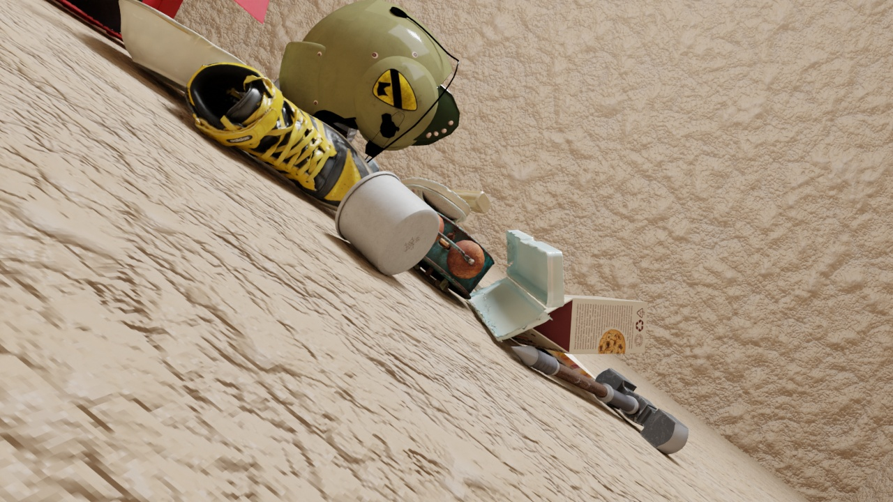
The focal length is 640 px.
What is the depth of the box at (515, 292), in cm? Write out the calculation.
Edge pixels: (549, 245), (496, 340)
True size across the view ≈ 13.6 cm
Size in pixels = √((549 − 496)² + (340 − 245)²) = 109 px
Distance from the camera = focal length × true size ÷ size in pixels = 640 × 13.6 ÷ 109 = 79.9 cm
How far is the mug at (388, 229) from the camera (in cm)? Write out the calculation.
Edge pixels: (349, 189), (424, 257)
True size across the view ≈ 10.2 cm
Size in pixels = √((424 − 349)² + (257 − 189)²) = 101 px
Distance from the camera = focal length × true size ÷ size in pixels = 640 × 10.2 ÷ 101 = 64.6 cm
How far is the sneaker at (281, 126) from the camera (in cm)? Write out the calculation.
Edge pixels: (192, 76), (362, 178)
True size across the view ≈ 21.8 cm
Size in pixels = √((362 − 192)² + (178 − 76)²) = 198 px
Distance from the camera = focal length × true size ÷ size in pixels = 640 × 21.8 ÷ 198 = 70.5 cm
